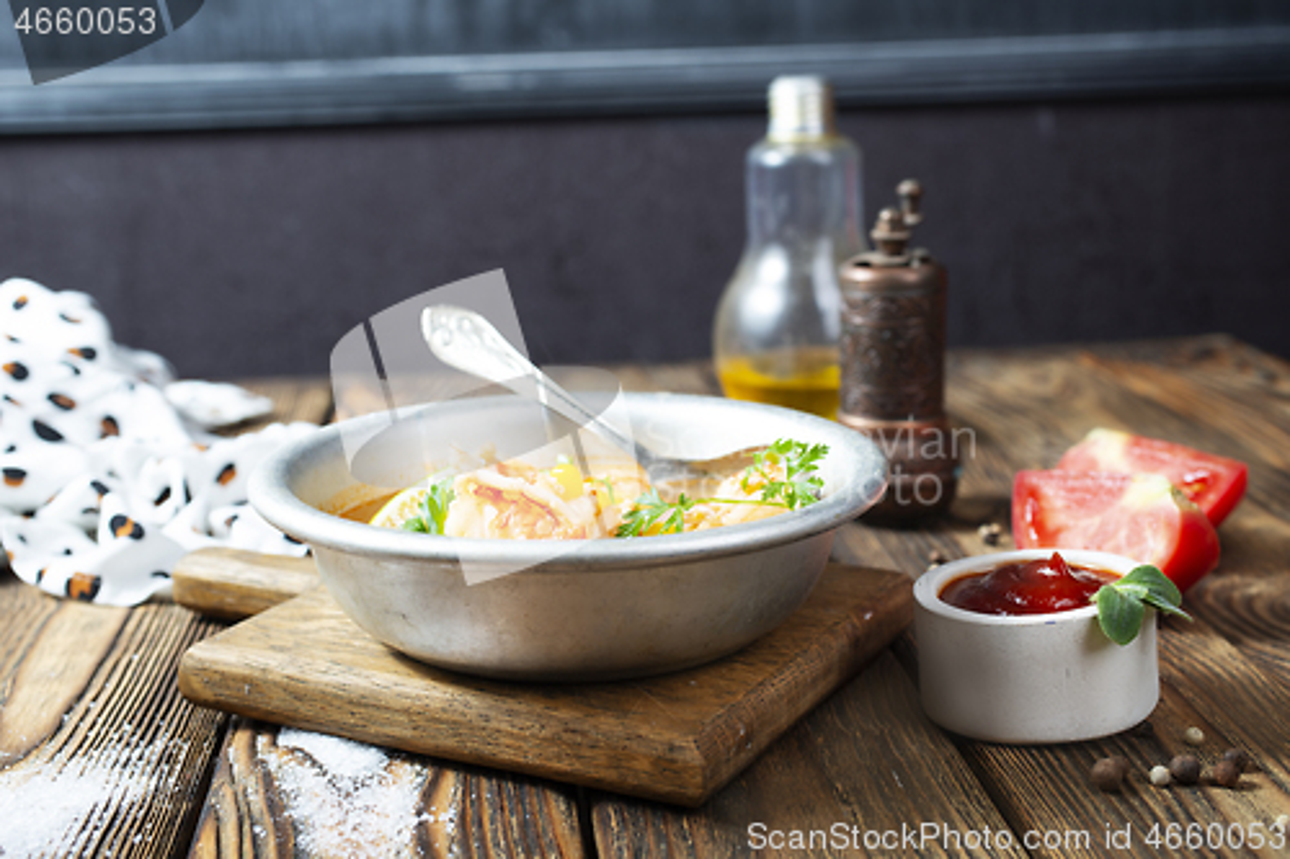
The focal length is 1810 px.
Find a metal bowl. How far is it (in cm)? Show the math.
Pixel: (581, 581)
Endpoints: (261, 514), (881, 493)
Size in pixels = √((881 − 261)² + (514 − 493)²) = 620 px
True size ≈ 17.7 cm
Depth = focal length × true size ÷ size in pixels = 1810 × 17.7 ÷ 620 = 51.7 cm
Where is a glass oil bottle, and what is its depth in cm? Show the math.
Pixel: (790, 256)
Endpoints: (775, 403), (813, 78)
Size in pixels = √((813 − 775)² + (403 − 78)²) = 327 px
True size ≈ 16.0 cm
Depth = focal length × true size ÷ size in pixels = 1810 × 16.0 ÷ 327 = 88.6 cm
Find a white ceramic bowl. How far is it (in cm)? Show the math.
Pixel: (1030, 664)
Endpoints: (919, 641), (1159, 687)
Size in pixels = √((1159 − 919)² + (687 − 641)²) = 244 px
True size ≈ 7.1 cm
Depth = focal length × true size ÷ size in pixels = 1810 × 7.1 ÷ 244 = 52.7 cm
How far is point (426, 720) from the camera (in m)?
0.526
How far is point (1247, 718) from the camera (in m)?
0.543
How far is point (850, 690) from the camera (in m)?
0.571
